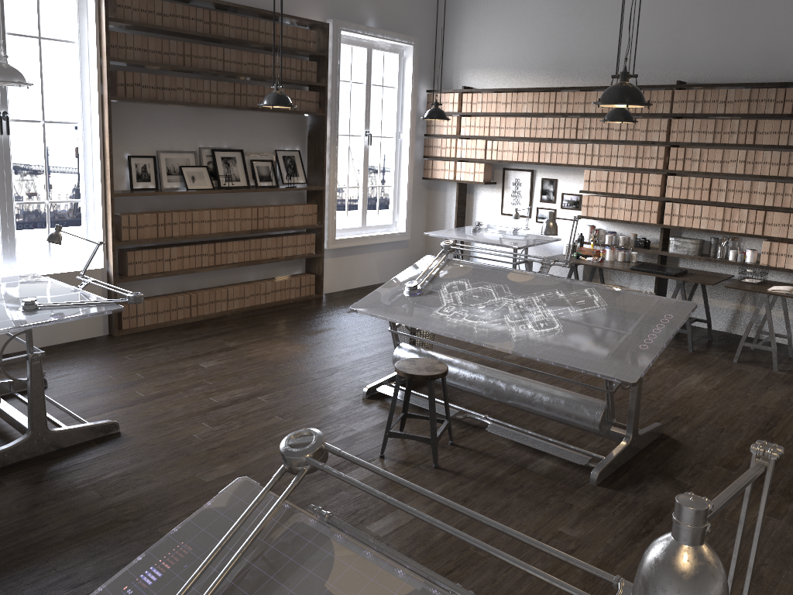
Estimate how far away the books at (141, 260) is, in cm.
627.4
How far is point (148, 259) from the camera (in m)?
6.29
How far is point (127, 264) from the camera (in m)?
6.13
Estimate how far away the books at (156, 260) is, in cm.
638.0
